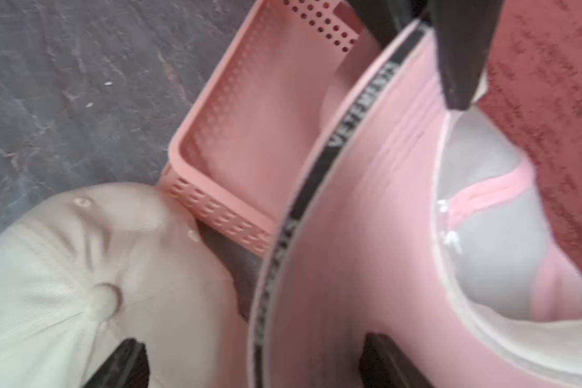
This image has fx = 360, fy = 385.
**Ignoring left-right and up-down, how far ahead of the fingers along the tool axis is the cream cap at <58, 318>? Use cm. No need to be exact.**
Around 4 cm.

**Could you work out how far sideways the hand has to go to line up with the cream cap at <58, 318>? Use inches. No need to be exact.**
3 in left.

